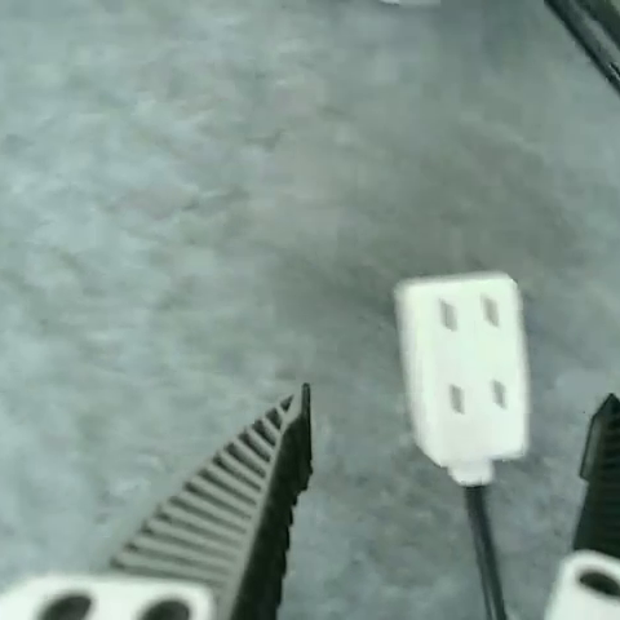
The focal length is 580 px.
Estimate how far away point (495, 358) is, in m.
0.154
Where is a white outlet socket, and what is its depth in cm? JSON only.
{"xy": [463, 368], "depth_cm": 15.3}
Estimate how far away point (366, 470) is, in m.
0.171
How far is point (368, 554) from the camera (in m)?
0.172
